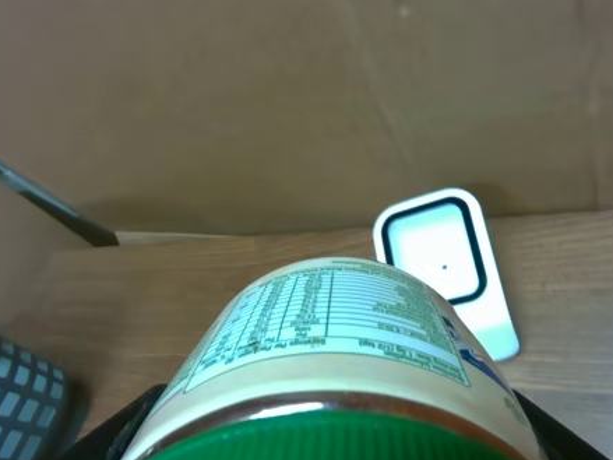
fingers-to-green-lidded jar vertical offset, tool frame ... 28 mm up
